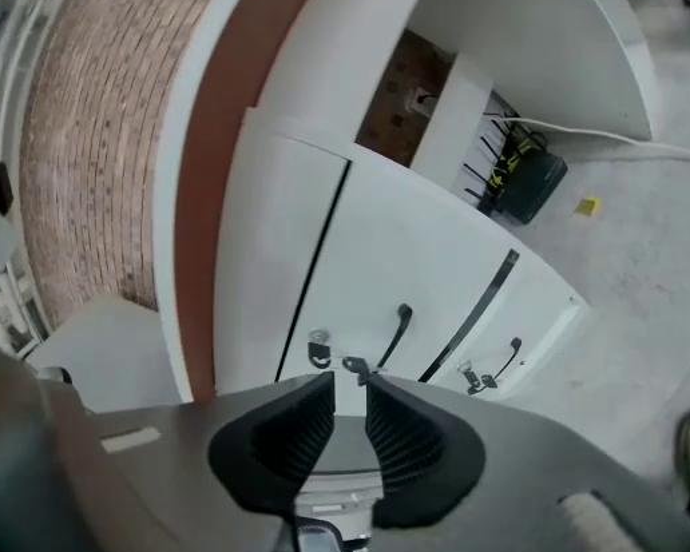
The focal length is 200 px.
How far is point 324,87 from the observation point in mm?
108

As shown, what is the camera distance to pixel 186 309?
11.5cm

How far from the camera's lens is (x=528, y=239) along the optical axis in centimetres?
59.9

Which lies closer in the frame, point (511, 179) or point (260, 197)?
point (260, 197)

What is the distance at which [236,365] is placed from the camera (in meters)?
0.208

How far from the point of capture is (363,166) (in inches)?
5.36

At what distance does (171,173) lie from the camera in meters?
0.069

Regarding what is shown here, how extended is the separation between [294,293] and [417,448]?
148 millimetres

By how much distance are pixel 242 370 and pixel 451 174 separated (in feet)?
2.382

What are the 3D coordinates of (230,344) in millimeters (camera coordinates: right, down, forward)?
(-120, 72, 191)

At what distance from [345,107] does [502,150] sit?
87.6 centimetres

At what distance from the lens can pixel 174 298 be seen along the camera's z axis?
9.7 centimetres

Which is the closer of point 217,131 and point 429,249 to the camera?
point 217,131

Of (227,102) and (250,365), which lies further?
(250,365)

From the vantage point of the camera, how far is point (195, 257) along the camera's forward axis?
113 millimetres

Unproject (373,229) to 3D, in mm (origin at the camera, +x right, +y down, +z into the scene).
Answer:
(23, -38, 158)

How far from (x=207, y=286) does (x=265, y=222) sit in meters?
0.069

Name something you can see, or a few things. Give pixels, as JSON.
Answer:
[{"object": "black box", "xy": [531, 177]}]
